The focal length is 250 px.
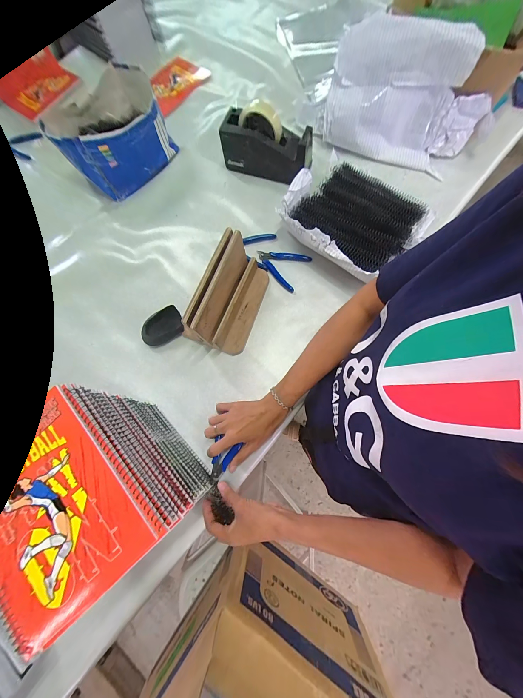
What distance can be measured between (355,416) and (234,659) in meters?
0.438

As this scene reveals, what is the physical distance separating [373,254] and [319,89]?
0.478 meters

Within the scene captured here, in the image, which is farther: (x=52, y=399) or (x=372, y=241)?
(x=372, y=241)

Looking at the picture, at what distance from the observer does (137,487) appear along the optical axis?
10.25 inches

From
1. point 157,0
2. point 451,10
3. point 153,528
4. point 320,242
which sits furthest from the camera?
point 157,0

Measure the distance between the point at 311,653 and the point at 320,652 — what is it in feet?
0.079

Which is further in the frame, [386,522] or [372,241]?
[372,241]

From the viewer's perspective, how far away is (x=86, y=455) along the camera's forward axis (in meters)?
0.262

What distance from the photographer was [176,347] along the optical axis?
20.37 inches

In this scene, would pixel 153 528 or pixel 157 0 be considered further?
pixel 157 0

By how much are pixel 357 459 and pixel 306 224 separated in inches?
18.04

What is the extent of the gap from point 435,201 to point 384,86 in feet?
0.817

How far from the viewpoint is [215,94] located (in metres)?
0.676

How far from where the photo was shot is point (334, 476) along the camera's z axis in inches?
14.42

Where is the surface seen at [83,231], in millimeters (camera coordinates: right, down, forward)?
(-412, -270, 573)

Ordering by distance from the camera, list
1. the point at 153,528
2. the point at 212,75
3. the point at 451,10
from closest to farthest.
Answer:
1. the point at 153,528
2. the point at 451,10
3. the point at 212,75

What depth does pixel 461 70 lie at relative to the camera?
0.447 metres

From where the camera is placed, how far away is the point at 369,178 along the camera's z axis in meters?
0.565

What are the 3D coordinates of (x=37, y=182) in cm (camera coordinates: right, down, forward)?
(-53.5, -39.7, 59.2)

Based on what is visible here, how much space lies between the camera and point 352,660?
0.427 meters

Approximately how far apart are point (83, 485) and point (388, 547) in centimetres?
36.0

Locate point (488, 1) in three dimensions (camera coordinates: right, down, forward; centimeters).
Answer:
(47.9, -73.2, 52.4)

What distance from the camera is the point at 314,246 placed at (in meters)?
0.485
